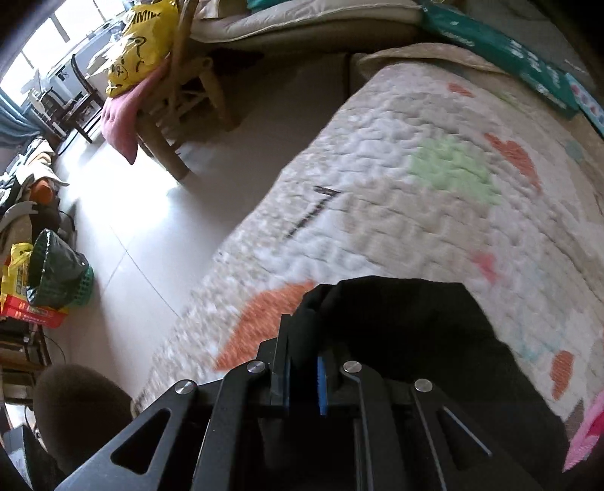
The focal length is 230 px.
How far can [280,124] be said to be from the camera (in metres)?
0.689

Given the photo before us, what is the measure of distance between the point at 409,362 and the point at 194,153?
860 mm

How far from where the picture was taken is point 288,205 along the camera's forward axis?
0.208 meters

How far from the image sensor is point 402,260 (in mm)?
159

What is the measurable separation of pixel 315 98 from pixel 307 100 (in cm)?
3.4

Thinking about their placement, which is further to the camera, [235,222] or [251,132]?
[251,132]

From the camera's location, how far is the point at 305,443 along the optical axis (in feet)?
0.318

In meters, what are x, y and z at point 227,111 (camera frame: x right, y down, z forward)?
(-0.239, -0.502, 0.642)

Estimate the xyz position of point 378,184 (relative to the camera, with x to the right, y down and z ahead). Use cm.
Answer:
(6.8, -6.5, 18.2)

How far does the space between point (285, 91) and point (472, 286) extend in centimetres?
94.3

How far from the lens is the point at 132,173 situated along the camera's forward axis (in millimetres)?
754

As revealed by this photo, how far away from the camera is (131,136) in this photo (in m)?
0.418

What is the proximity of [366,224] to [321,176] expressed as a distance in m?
0.067

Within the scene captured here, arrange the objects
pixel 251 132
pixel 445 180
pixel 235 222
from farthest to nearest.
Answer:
pixel 251 132, pixel 235 222, pixel 445 180

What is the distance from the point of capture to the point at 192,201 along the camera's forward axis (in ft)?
2.118

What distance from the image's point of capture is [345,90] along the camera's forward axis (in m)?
0.483

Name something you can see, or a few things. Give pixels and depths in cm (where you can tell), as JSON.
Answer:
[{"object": "green basket", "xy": [60, 275]}, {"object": "wooden chair", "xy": [181, 113], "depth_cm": 52.9}, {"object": "yellow bag", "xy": [139, 45]}, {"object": "pale floor", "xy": [125, 241], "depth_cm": 64.8}, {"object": "bed", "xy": [415, 196], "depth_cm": 17.1}, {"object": "black pants", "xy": [408, 332], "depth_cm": 11.3}]

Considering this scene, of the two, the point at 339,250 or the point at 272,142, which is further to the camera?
the point at 272,142
